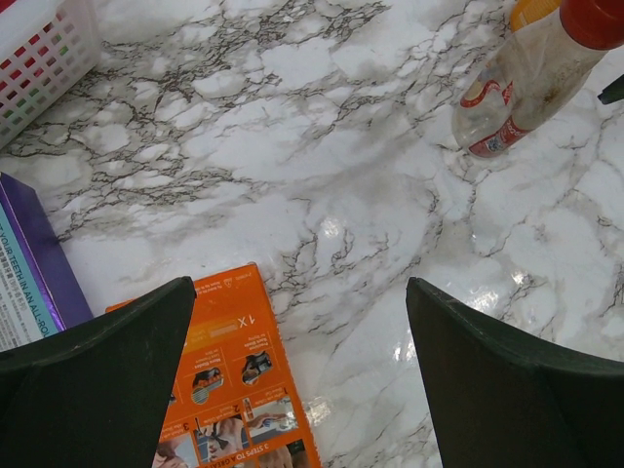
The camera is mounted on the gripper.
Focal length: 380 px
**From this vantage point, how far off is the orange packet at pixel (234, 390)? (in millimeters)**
The camera sees the orange packet at pixel (234, 390) at a depth of 239mm.

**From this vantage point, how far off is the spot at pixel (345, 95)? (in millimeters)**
The camera sees the spot at pixel (345, 95) at a depth of 313mm.

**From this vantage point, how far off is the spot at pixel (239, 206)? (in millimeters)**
The camera sees the spot at pixel (239, 206) at a depth of 286mm.

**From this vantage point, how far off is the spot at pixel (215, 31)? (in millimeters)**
The camera sees the spot at pixel (215, 31) at a depth of 309mm.

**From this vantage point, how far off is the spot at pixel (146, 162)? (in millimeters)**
The camera sees the spot at pixel (146, 162) at a depth of 283mm.

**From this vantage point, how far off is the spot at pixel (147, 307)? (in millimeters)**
The camera sees the spot at pixel (147, 307) at a depth of 112mm.

